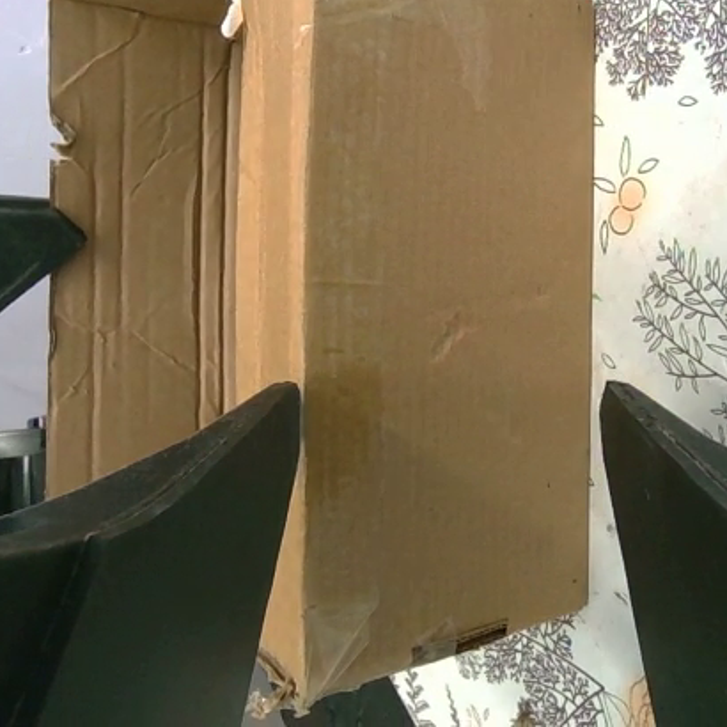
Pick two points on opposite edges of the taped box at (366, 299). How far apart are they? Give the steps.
Real size: about 15.9 cm
Edge pixels: (52, 298), (591, 300)
Apparent size = sqrt((591 - 52)^2 + (300 - 298)^2) = 539 px
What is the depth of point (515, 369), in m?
0.187
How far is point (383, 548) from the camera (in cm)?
16.3
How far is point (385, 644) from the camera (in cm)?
16.3
